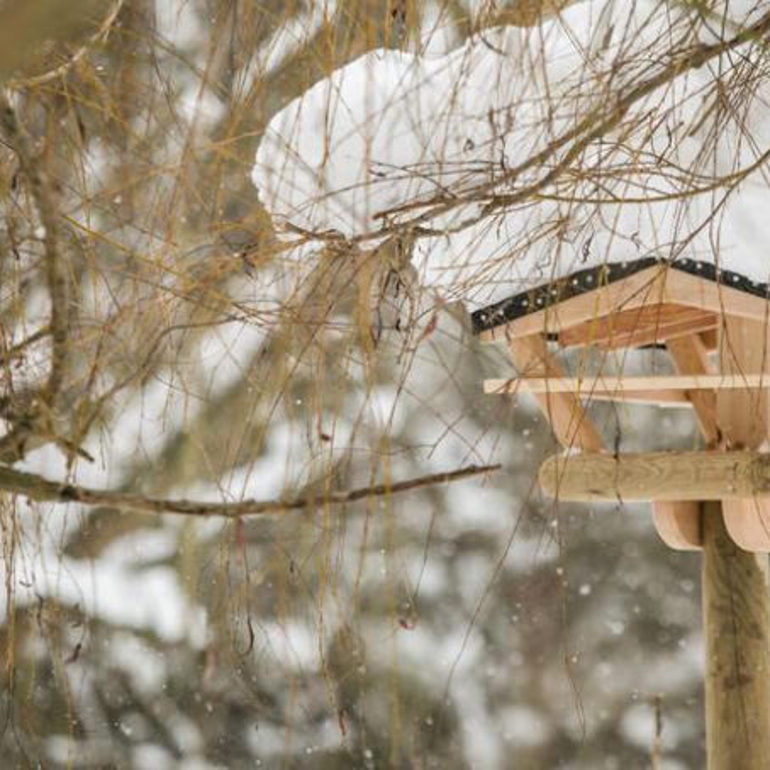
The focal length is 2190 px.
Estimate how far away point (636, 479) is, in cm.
244.9
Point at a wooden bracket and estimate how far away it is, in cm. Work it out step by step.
Location: (555, 402)
Edge pixels: (521, 338), (589, 450)
Size in the image = sqrt((589 - 521)^2 + (450 - 338)^2) = 131 px
Real size ≈ 15.0 cm
Distance from the camera = focal length * real size / size in the image = 2190 * 15.0 / 131 = 250.8 cm
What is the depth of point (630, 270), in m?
2.156
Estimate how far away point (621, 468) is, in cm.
244.6
